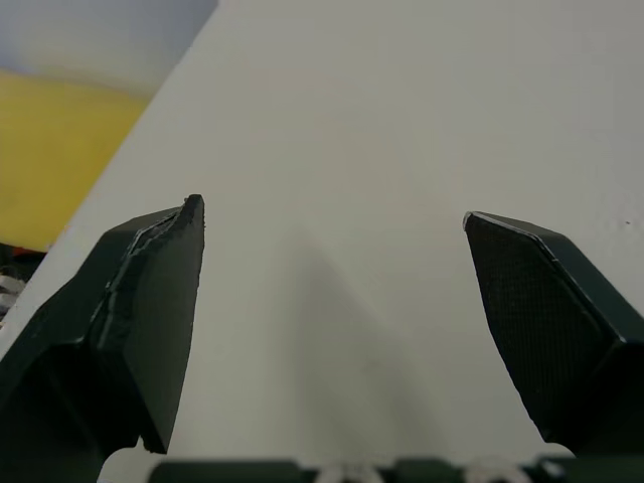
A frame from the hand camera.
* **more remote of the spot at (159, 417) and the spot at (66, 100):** The spot at (66, 100).
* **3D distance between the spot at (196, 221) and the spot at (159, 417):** 42 millimetres.
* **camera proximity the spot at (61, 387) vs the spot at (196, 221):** The spot at (61, 387).
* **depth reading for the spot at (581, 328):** 60 millimetres.
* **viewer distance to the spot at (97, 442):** 62 millimetres.
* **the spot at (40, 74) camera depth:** 861 millimetres.
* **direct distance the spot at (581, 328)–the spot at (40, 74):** 1108 millimetres.
